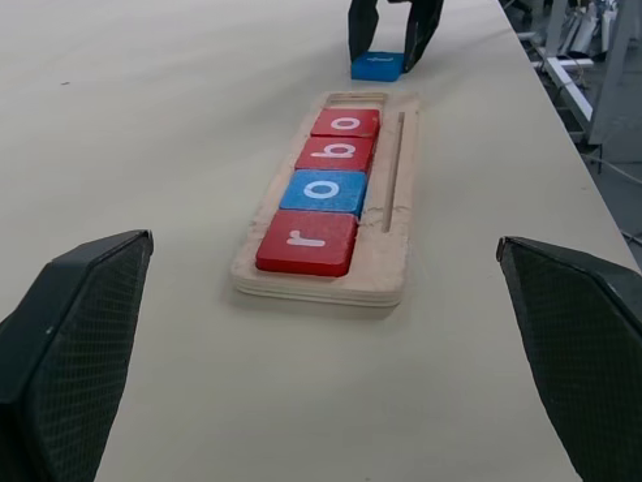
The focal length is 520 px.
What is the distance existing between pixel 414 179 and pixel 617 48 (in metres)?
1.296

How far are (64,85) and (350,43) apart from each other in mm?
222

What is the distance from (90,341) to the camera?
6.8 cm

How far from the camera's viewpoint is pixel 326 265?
16.6 centimetres

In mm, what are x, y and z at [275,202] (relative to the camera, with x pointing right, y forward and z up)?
(-18, 202, 15)

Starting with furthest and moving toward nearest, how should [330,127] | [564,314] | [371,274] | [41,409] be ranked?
[330,127] → [371,274] → [564,314] → [41,409]

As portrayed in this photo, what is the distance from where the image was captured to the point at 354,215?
187 mm

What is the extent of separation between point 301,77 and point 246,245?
0.193 m

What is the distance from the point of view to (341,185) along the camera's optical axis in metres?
0.203

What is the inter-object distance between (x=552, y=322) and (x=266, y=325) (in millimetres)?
96

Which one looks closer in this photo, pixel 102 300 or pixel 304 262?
pixel 102 300

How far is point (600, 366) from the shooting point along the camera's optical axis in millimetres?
72

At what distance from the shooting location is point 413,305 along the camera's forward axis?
0.540ft

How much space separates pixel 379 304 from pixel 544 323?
0.078 metres

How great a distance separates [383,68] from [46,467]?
303 mm

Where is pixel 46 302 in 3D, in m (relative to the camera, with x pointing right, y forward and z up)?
(-0.036, 0.065, -0.008)

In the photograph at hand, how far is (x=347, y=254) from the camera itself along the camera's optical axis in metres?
0.170

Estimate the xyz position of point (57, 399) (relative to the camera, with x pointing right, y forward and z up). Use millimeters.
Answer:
(-32, 60, -19)

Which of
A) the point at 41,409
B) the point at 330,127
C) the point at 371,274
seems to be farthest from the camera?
the point at 330,127

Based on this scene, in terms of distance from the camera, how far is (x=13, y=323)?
62mm

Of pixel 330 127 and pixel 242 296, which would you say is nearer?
pixel 242 296

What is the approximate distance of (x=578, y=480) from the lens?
3.97 inches

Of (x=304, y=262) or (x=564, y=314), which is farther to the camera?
(x=304, y=262)
